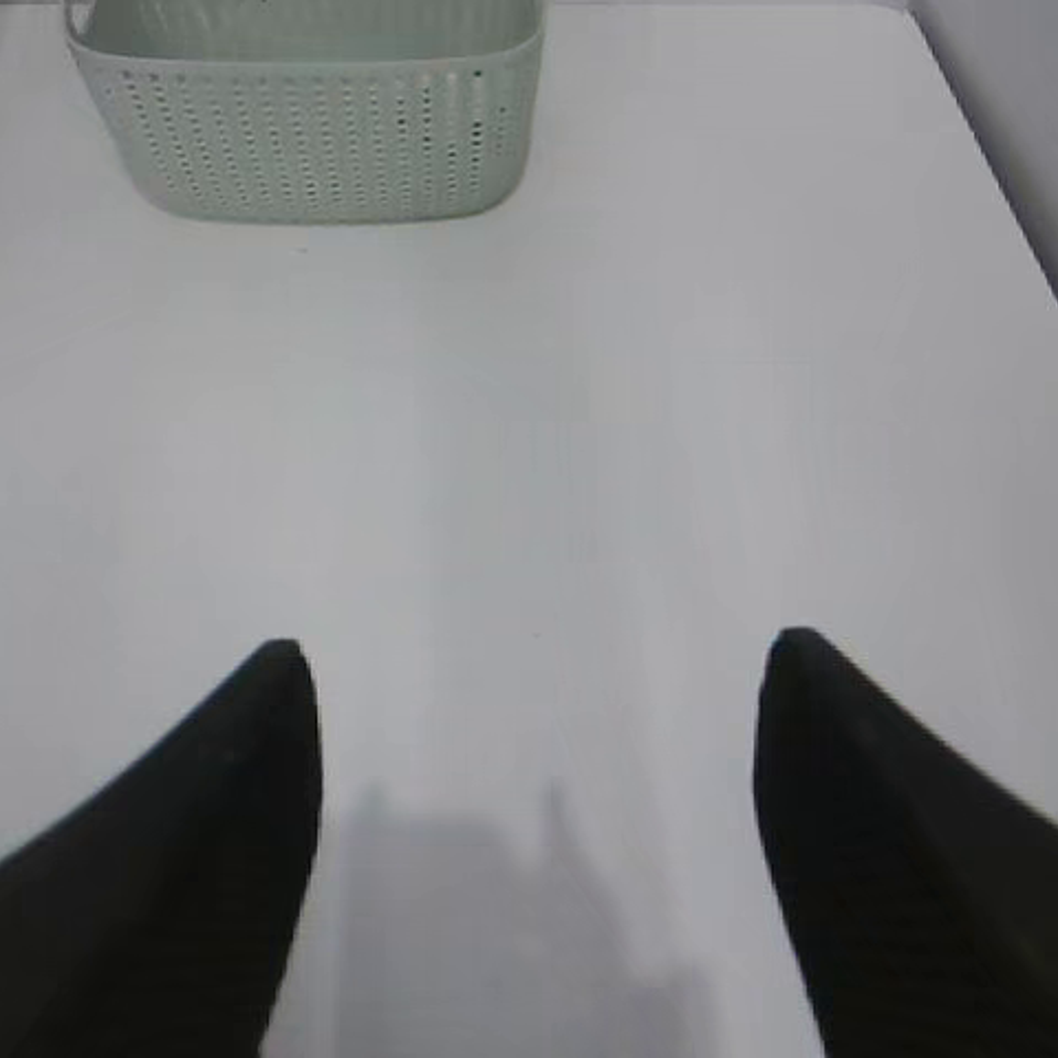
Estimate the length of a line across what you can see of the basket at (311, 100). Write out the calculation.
Real size ~ 18.4 cm
Opposite edges: (100, 112), (534, 112)
Size in pixels = 534 - 100 = 434 px
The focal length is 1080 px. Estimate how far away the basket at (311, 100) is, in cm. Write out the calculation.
Depth = focal length * real size / size in pixels = 1080 * 18.4 / 434 = 45.8 cm
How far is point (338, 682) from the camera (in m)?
0.37
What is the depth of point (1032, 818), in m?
0.08
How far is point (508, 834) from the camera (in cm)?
33.8
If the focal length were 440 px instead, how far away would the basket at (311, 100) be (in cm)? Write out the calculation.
Depth = focal length * real size / size in pixels = 440 * 18.4 / 434 = 18.7 cm
